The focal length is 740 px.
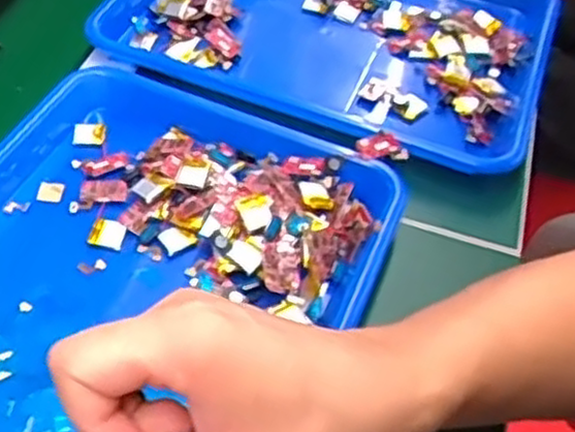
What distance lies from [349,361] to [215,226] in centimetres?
19.9

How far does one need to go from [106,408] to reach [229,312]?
5.0cm

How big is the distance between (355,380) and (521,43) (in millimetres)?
425

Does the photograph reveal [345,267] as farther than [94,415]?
Yes

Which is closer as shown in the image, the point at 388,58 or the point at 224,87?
the point at 224,87

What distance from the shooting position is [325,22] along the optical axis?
2.042ft

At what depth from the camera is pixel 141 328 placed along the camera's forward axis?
9.22 inches

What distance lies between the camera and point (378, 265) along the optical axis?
460 mm

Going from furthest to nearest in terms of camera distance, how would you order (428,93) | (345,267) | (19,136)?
1. (428,93)
2. (19,136)
3. (345,267)

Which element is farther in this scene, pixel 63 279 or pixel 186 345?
pixel 63 279

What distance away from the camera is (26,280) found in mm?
427

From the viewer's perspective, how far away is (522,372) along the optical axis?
0.337 m

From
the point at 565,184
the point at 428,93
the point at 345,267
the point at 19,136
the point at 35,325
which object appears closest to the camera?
the point at 35,325

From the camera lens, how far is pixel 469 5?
655mm

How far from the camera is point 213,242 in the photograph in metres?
0.446

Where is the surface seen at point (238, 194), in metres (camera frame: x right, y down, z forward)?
(-0.031, -0.013, 0.461)

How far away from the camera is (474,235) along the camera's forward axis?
0.495 metres

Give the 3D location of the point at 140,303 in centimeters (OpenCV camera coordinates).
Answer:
(-8.6, 5.1, 43.1)

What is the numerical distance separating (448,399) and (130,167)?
27.6 cm

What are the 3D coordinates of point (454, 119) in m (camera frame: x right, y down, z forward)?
(0.120, -0.070, 0.553)

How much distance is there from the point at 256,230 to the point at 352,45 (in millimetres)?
221

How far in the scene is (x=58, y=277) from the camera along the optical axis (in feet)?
1.419

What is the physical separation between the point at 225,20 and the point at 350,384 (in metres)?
0.403
